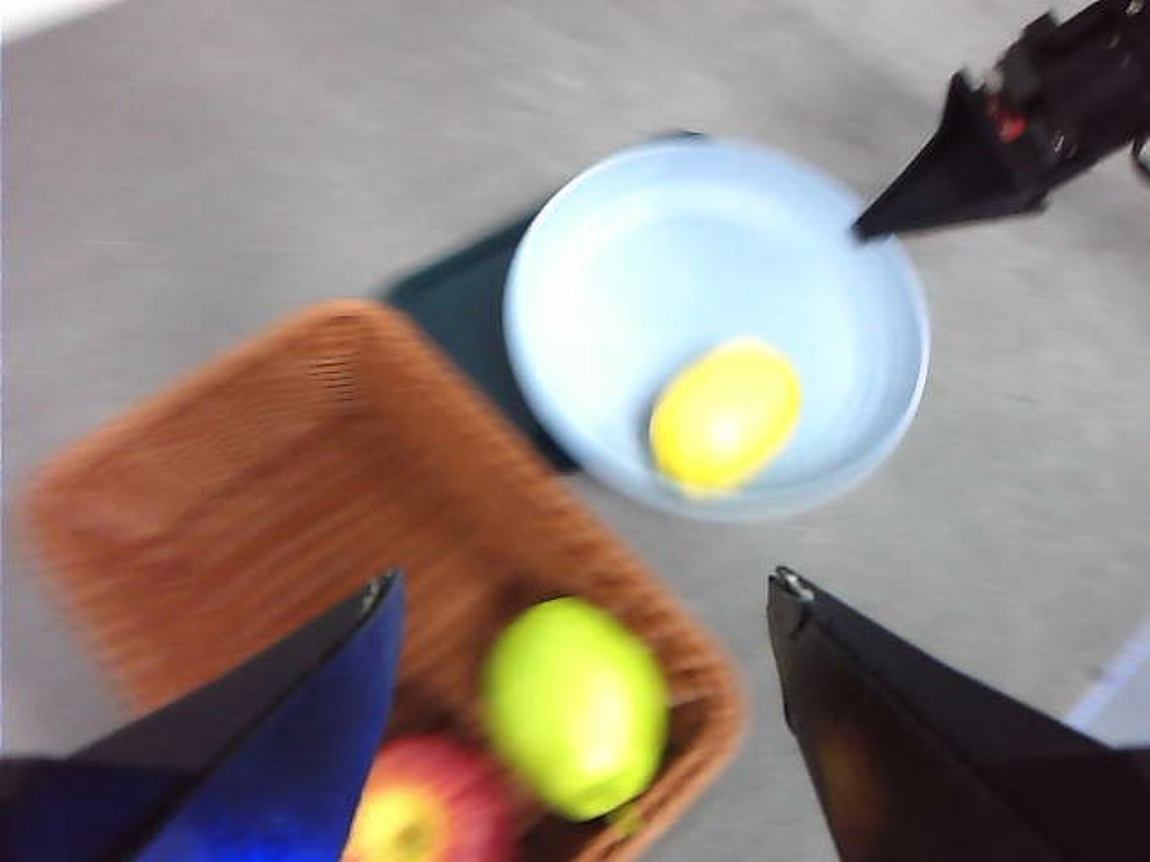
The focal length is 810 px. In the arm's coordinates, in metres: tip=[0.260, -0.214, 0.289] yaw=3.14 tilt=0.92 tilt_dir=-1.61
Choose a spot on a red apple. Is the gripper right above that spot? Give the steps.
Red apple: pixel (437, 800)
Going straight down, the gripper lands at: (569, 797)
Offset right in the image: about -0.049 m
Offset up in the image: about -0.001 m
Image right, in the arm's axes = (cos(yaw), sin(yaw)) = (cos(3.14), sin(3.14)) = (-1.000, 0.002)
Image up, in the arm's axes = (-sin(yaw), cos(yaw)) = (-0.002, -1.000)
Move = offset right * image right + offset up * image up = -0.049 * (-1.000, 0.002) + (-0.001) * (-0.002, -1.000) = (0.049, 0.001) m
Goal = tip + move = (0.260, -0.214) + (0.049, 0.001) = (0.309, -0.213) m
Distance to move = sqrt(0.049^2 + 0.001^2) = 0.049 m
Lined up (within 0.02 m)? 0.049 >= 0.02, so no
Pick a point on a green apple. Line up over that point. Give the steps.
Green apple: pixel (577, 701)
Going straight down, the gripper lands at: (569, 797)
Offset right in the image: about 0.003 m
Offset up in the image: about 0.033 m
Image right, in the arm's axes = (cos(yaw), sin(yaw)) = (cos(3.14), sin(3.14)) = (-1.000, 0.002)
Image up, in the arm's axes = (-sin(yaw), cos(yaw)) = (-0.002, -1.000)
Move = offset right * image right + offset up * image up = 0.003 * (-1.000, 0.002) + 0.033 * (-0.002, -1.000) = (-0.003, -0.033) m
Goal = tip + move = (0.260, -0.214) + (-0.003, -0.033) = (0.257, -0.247) m
Distance to move = sqrt((-0.003)^2 + (-0.033)^2) = 0.033 m
Lined up before the move (within 0.02 m)? 0.033 >= 0.02, so no
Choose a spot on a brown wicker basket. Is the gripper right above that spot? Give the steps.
Brown wicker basket: pixel (329, 457)
Going straight down, the gripper lands at: (569, 797)
Offset right in the image: about -0.130 m
Offset up in the image: about 0.179 m
Image right, in the arm's axes = (cos(yaw), sin(yaw)) = (cos(3.14), sin(3.14)) = (-1.000, 0.002)
Image up, in the arm's axes = (-sin(yaw), cos(yaw)) = (-0.002, -1.000)
Move = offset right * image right + offset up * image up = -0.130 * (-1.000, 0.002) + 0.179 * (-0.002, -1.000) = (0.130, -0.179) m
Goal = tip + move = (0.260, -0.214) + (0.130, -0.179) = (0.390, -0.393) m
Distance to move = sqrt(0.130^2 + (-0.179)^2) = 0.221 m
Lined up (within 0.02 m)? 0.221 >= 0.02, so no
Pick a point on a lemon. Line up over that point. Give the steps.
Lemon: pixel (725, 417)
Going straight down, the gripper lands at: (569, 797)
Offset right in the image: about 0.077 m
Offset up in the image: about 0.174 m
Image right, in the arm's axes = (cos(yaw), sin(yaw)) = (cos(3.14), sin(3.14)) = (-1.000, 0.002)
Image up, in the arm's axes = (-sin(yaw), cos(yaw)) = (-0.002, -1.000)
Move = offset right * image right + offset up * image up = 0.077 * (-1.000, 0.002) + 0.174 * (-0.002, -1.000) = (-0.077, -0.174) m
Goal = tip + move = (0.260, -0.214) + (-0.077, -0.174) = (0.183, -0.388) m
Distance to move = sqrt((-0.077)^2 + (-0.174)^2) = 0.190 m
Lined up before the move (within 0.02 m)? 0.190 >= 0.02, so no
